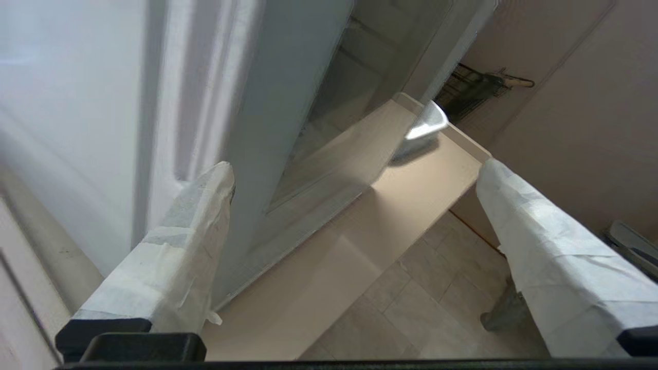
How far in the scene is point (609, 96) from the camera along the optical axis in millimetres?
1484

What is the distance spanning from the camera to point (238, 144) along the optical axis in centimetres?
15.3

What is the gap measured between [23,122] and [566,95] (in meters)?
1.952

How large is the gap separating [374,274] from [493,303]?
73.98 inches

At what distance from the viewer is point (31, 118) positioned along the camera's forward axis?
243 mm

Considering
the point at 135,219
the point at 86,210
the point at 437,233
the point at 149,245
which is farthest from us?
the point at 437,233

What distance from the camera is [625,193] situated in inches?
61.21

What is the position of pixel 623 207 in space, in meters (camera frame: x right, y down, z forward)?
(1.421, 0.085, 1.578)

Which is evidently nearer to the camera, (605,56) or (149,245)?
(149,245)

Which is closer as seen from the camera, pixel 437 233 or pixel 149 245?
pixel 149 245

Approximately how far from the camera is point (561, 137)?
1.607 m

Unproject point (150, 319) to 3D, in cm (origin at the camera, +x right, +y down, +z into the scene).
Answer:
(-4.1, 3.0, 7.7)

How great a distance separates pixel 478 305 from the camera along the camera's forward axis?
1.900 meters

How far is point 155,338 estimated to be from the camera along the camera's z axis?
0.071 m

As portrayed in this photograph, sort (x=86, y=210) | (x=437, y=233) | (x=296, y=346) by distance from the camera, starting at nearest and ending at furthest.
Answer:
(x=86, y=210) < (x=296, y=346) < (x=437, y=233)

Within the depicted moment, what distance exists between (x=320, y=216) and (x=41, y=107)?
28.3 centimetres

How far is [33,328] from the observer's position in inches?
9.32

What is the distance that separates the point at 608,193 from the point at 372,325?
132.1cm

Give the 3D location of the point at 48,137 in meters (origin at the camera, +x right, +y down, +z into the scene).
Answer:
(-0.199, -0.037, 0.239)

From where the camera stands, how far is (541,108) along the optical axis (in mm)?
1660

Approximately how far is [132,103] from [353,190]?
0.352 metres

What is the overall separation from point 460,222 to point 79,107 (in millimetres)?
2423

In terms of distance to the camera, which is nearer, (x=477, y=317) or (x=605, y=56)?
(x=605, y=56)
